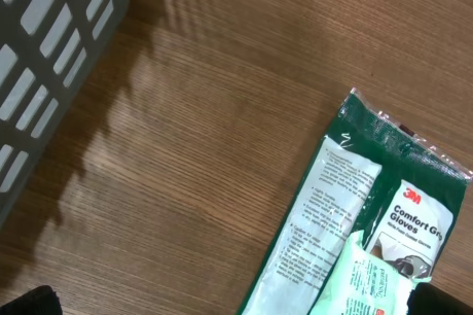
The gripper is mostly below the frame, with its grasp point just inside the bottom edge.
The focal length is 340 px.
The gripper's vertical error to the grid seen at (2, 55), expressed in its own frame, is 6.1cm up.
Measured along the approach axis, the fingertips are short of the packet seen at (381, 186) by 17.1cm.
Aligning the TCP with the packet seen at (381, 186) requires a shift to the right.
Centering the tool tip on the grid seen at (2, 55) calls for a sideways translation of 9.4cm to the left.
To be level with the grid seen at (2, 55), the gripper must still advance 7.3cm.
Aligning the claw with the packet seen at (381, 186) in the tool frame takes 11.9cm to the right and 4.6cm down.
